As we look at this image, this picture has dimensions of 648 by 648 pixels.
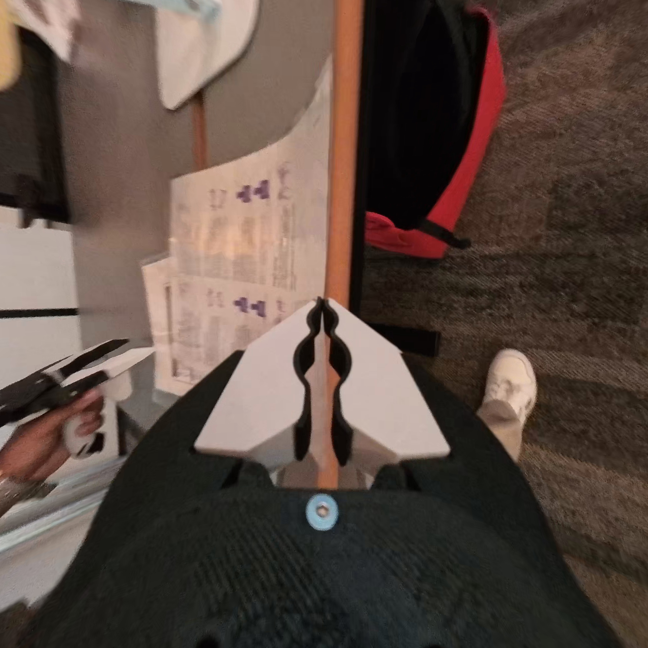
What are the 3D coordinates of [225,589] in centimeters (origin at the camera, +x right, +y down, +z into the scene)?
(-1.5, 4.0, 4.1)

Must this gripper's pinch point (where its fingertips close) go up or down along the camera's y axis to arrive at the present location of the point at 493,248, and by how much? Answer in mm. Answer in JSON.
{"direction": "up", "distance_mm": 185}

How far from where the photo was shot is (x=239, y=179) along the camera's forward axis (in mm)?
244

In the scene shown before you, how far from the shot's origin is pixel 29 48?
0.697 metres

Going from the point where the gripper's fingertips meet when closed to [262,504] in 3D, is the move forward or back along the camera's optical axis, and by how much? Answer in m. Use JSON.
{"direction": "back", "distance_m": 0.102}

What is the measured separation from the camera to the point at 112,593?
0.041 m

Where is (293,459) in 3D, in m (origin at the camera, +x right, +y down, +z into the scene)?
(-0.008, 0.037, 0.074)

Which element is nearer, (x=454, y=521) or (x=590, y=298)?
(x=454, y=521)

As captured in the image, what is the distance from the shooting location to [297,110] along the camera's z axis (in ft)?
0.645

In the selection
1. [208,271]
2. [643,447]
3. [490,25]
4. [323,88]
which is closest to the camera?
[323,88]

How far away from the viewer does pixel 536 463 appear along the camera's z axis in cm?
69.7

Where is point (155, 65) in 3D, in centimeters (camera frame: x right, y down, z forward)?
(-19.9, -30.5, 32.0)

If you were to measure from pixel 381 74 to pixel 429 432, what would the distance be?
673 millimetres

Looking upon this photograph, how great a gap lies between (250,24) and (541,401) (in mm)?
877

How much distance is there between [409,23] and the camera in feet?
1.520

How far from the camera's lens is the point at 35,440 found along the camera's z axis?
31.5 cm

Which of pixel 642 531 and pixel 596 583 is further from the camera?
pixel 596 583

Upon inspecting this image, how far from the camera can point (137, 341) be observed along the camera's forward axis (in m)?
0.434

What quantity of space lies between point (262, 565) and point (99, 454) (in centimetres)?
363.5

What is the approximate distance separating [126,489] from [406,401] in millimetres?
68

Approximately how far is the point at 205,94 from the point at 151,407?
410mm

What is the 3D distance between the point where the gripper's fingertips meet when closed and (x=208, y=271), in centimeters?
18.6

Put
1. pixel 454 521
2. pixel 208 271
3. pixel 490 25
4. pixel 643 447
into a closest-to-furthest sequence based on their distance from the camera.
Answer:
pixel 454 521 → pixel 208 271 → pixel 490 25 → pixel 643 447

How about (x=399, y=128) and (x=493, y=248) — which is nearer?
(x=399, y=128)

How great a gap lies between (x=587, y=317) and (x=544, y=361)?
0.131 m

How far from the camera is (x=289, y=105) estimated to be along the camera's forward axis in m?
0.201

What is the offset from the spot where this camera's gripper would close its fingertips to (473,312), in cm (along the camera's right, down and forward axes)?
(41.8, -1.7, 61.0)
